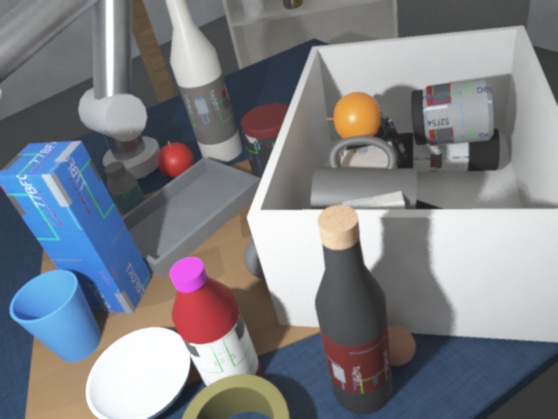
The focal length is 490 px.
**Question:** closer to camera: the jar at pixel column 452, row 113 or point column 437, row 349?
**Answer:** point column 437, row 349

**Question:** From the camera, how far is the tray at pixel column 187, row 211?
**Answer:** 77.3 cm

**Question:** distance from the jar at pixel column 452, row 113 to the ball at pixel column 400, row 346?
**Answer:** 30.9 cm

**Question:** Tell me the distance from the viewpoint to the ball at pixel column 400, row 346.
**Answer:** 48.5 cm

**Question:** For this image, determine the depth of point column 362, row 8.
**Answer:** 183.3 cm

**Question:** Find the depth of the cup at pixel column 64, row 324.
**Answer:** 54.2 cm

**Question:** Quick sanity check: point column 368, row 10 more than 100 cm out from the camera? Return a boolean.
**Answer:** true

**Question:** What is the distance between the camera and point column 260, row 133?
**Answer:** 70.9 cm

